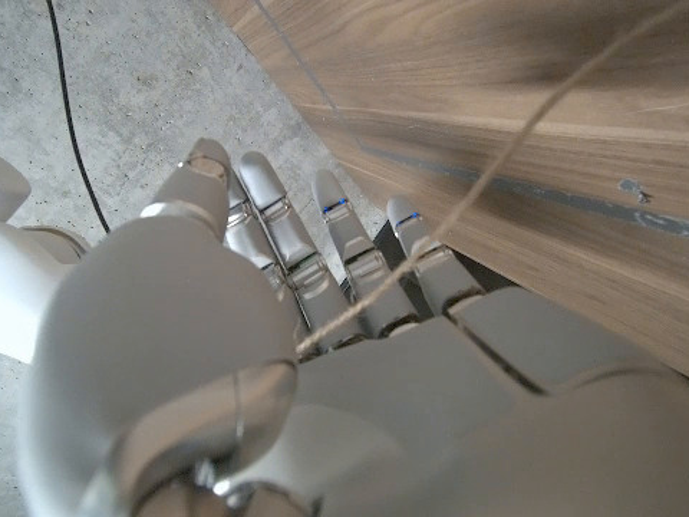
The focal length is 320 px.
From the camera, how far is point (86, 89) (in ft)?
1.803

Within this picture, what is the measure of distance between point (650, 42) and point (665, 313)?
0.272m

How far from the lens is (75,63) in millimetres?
530

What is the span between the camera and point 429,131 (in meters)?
0.389

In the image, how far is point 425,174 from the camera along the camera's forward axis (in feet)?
1.632

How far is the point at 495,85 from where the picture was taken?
26.6cm

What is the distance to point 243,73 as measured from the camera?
669 millimetres

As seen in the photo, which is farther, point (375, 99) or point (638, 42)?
point (375, 99)

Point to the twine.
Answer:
[478,185]

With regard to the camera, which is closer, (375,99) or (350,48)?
(350,48)

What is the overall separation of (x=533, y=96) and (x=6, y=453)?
1.221 metres

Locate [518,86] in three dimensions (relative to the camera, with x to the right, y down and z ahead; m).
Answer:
(0.124, -0.114, 0.252)

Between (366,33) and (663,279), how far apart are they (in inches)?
13.21

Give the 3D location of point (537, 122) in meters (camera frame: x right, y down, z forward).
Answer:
(0.143, -0.093, 0.261)

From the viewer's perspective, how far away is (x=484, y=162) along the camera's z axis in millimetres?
360

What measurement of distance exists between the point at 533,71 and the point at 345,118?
0.365m

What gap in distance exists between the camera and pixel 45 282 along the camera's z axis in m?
0.179
